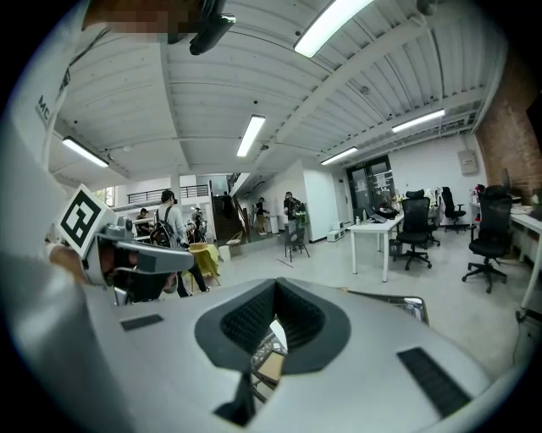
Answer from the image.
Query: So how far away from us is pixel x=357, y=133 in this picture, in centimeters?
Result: around 266.5 cm
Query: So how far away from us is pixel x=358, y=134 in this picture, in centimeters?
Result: around 270.1 cm
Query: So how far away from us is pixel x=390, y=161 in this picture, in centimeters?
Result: around 332.5 cm
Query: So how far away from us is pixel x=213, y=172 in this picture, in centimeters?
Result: around 353.7 cm
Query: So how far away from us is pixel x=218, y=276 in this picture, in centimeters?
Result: around 240.1 cm
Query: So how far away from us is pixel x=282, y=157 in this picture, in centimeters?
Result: around 388.1 cm
